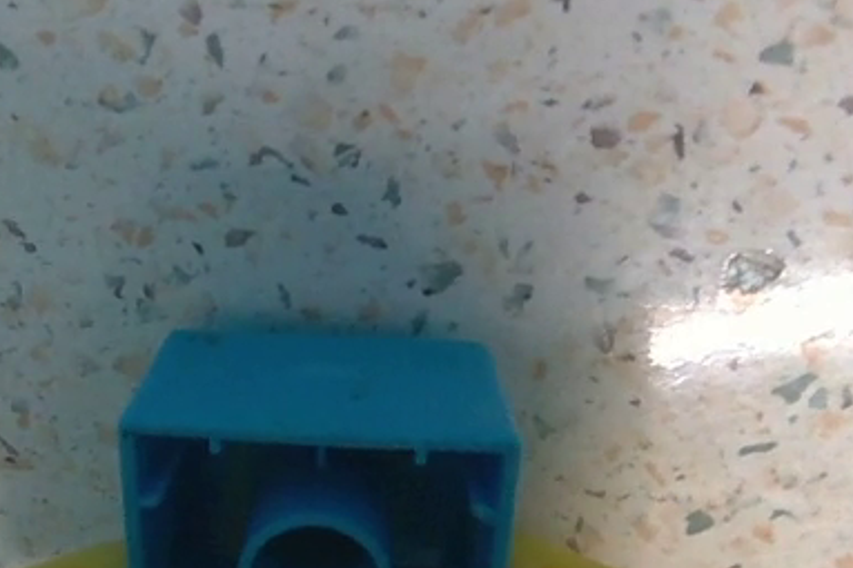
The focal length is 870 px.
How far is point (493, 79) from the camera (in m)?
0.081
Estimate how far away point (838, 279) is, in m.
0.083
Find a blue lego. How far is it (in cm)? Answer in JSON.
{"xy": [317, 480], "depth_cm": 7.6}
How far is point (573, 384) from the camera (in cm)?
8.9
